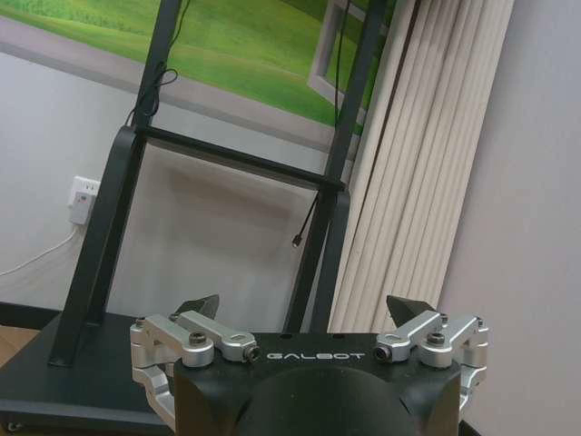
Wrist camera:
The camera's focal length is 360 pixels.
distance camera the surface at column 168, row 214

It's roughly 1.010 m from the lens.

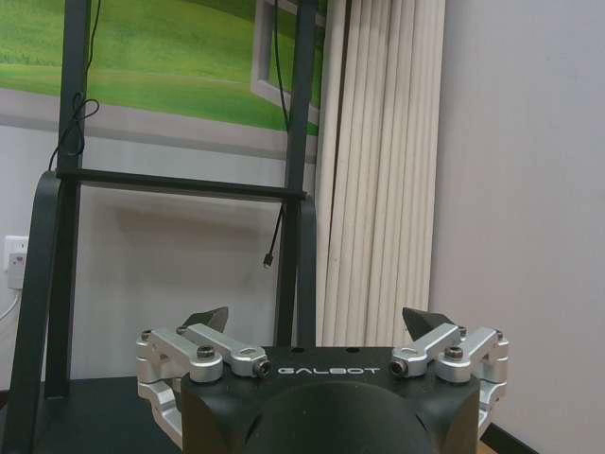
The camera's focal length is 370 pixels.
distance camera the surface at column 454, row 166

It's roughly 1.051 m from the lens.

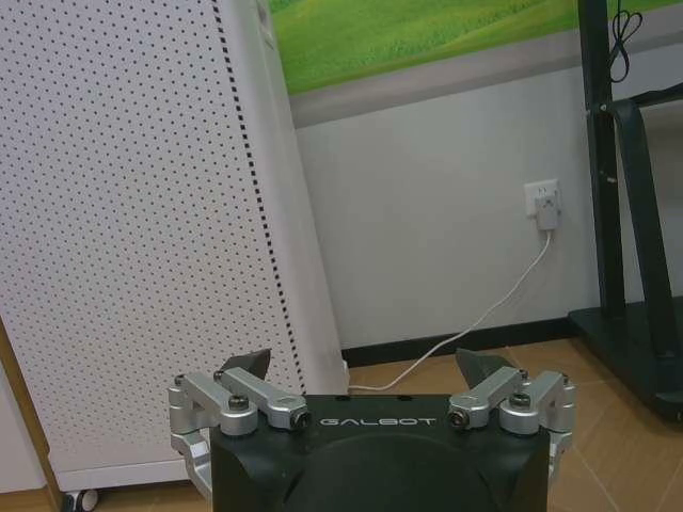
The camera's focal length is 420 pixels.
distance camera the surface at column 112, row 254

It's roughly 0.684 m from the lens.

